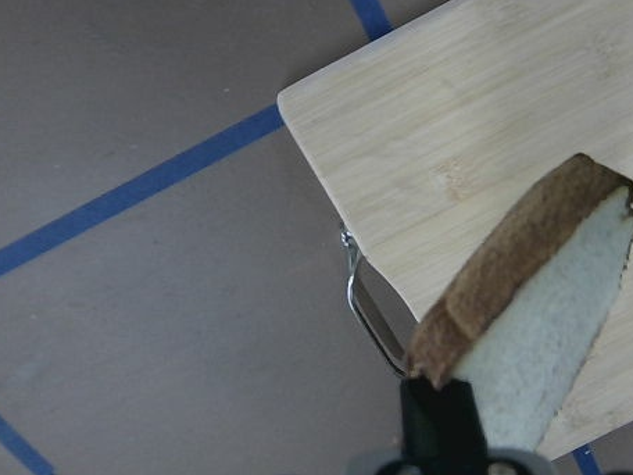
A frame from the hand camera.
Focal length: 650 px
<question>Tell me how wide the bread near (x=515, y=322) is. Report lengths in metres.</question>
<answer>Roughly 0.041 metres</answer>
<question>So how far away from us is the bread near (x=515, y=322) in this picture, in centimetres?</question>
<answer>Roughly 15.6 centimetres</answer>
